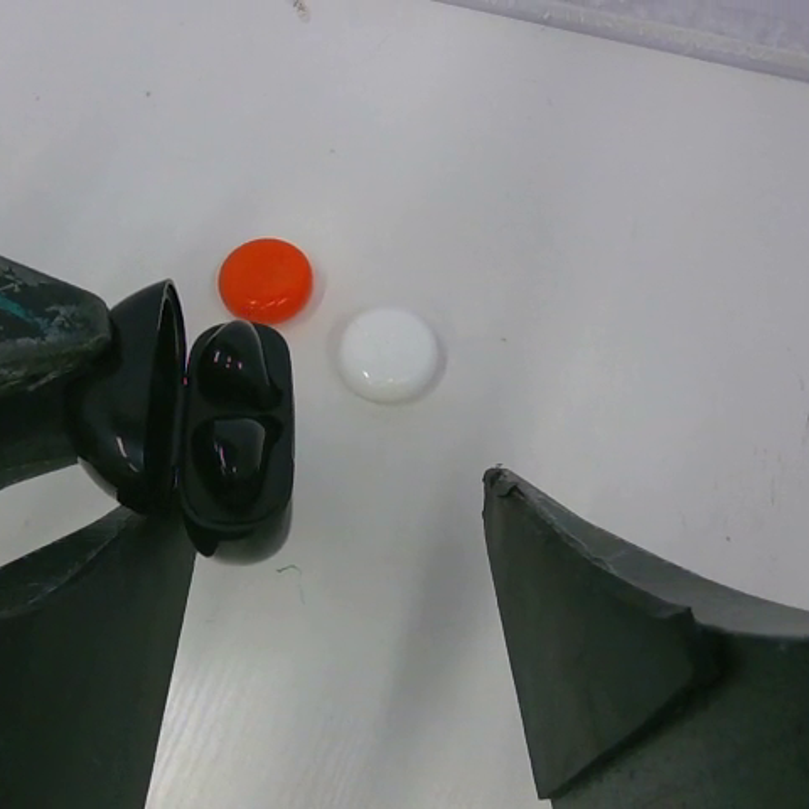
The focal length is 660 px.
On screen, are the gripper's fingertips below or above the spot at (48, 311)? below
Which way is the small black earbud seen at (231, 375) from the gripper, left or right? left
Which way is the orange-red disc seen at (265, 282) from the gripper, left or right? left
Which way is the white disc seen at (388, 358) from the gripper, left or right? right
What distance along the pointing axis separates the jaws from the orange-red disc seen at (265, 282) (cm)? 17.9
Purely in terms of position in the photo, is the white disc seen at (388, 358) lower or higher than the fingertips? higher
